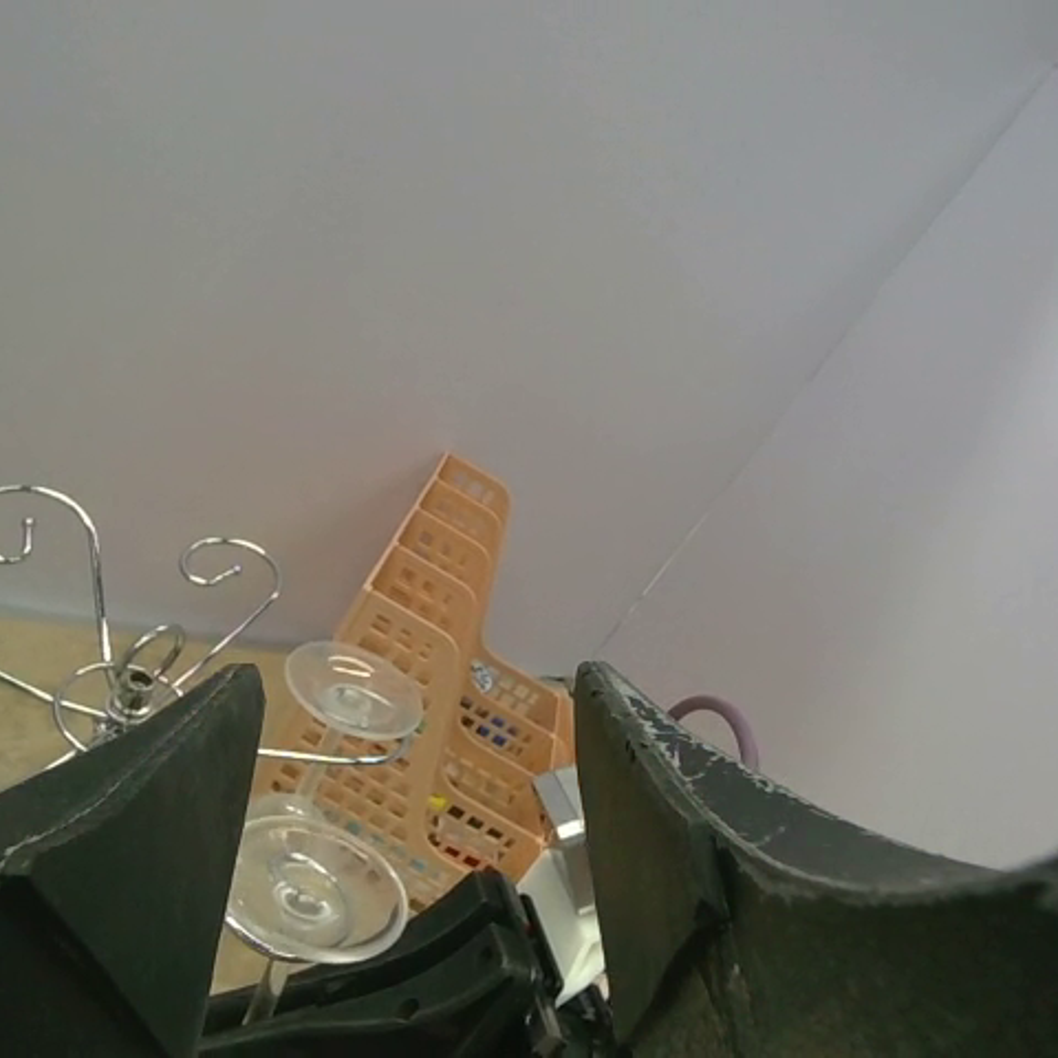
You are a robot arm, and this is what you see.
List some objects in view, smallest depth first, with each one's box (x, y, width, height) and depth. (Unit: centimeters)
1. clear plastic wine glass: [249, 641, 174, 179]; 40.1 cm
2. orange plastic organizer: [278, 456, 293, 454]; 78.0 cm

